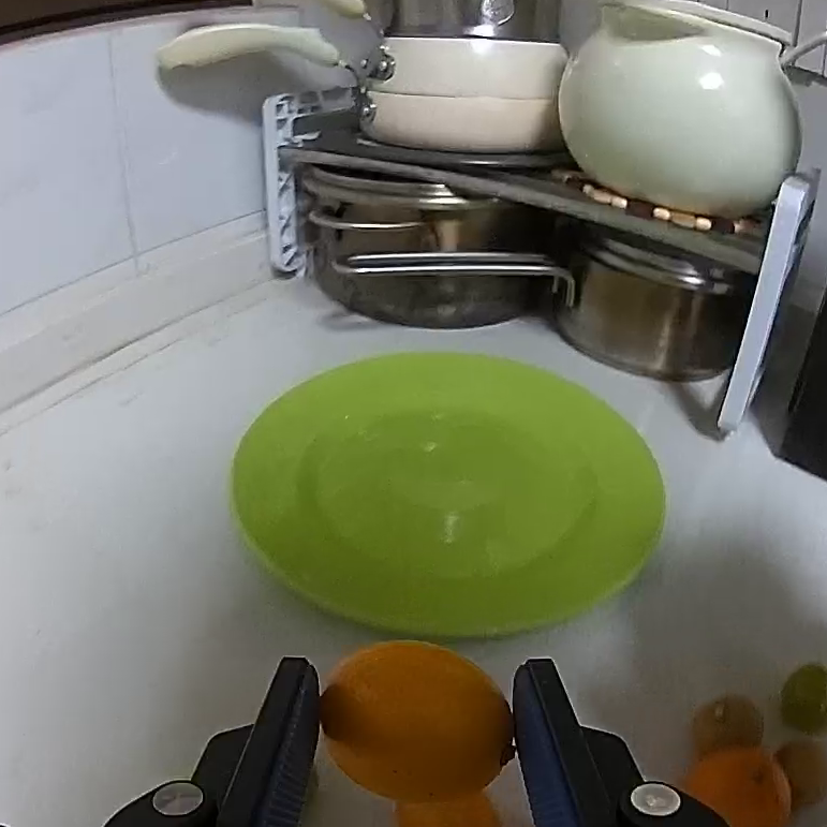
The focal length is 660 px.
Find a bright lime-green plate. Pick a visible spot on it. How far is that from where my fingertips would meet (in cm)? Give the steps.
Where the fingertips would meet: at (414, 681), depth ≈ 13.1 cm
Bright lime-green plate: at (425, 493), depth ≈ 34.1 cm
Forward = object depth − fingertip depth = 34.1 − 13.1 = 21.0 cm
Right of the fingertips ≈ 0.5 cm
Down from the fingertips ≈ -4.3 cm
Distance = √(forward² + right² + down²) = √(21.0² + 0.5² + (-4.3)²) = 21.4 cm
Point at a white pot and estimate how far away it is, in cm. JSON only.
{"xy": [676, 97], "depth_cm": 28.6}
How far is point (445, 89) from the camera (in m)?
0.385
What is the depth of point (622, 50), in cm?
29.0
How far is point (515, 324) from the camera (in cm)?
50.6
